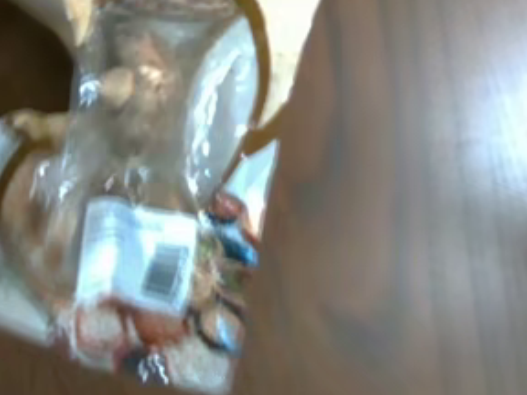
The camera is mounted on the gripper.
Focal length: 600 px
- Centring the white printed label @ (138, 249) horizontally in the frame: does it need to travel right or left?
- Right.
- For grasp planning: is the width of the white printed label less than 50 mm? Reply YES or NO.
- YES.
